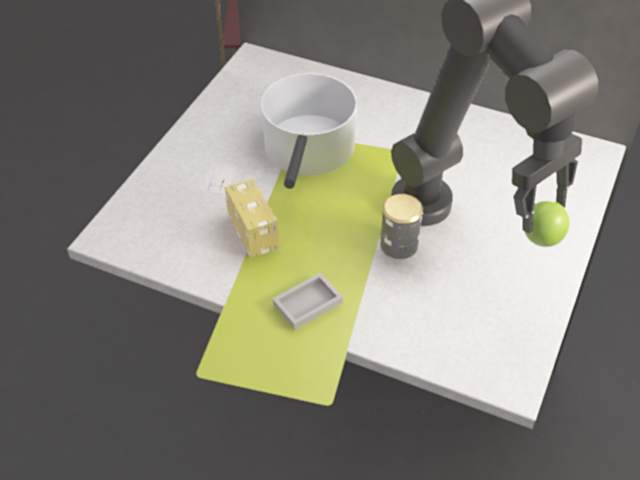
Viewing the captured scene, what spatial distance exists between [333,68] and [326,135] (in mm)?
380

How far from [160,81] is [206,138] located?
5.330ft

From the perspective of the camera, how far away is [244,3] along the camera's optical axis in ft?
6.91

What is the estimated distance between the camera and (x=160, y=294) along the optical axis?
2.77 m

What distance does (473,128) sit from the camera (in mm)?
1974

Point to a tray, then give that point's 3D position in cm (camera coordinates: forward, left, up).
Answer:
(307, 301), at (164.4, 2.3, -11.3)

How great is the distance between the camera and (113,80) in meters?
3.49

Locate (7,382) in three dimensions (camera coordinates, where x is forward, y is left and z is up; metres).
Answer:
(2.552, 0.892, -0.407)

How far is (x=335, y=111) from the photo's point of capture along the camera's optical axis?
6.459ft

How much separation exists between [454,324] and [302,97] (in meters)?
0.65

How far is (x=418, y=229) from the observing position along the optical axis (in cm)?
167.2

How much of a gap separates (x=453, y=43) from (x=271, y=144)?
558 mm

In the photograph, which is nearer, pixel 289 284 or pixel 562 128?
pixel 562 128

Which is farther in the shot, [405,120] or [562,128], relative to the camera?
[405,120]

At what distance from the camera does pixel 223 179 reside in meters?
1.87

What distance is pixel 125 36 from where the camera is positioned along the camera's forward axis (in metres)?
3.69

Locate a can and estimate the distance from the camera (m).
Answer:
[400, 226], 1.643 m

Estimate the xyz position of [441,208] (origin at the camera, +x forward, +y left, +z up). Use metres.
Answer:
(1.759, -0.239, 0.062)

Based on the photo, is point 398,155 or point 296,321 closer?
point 296,321
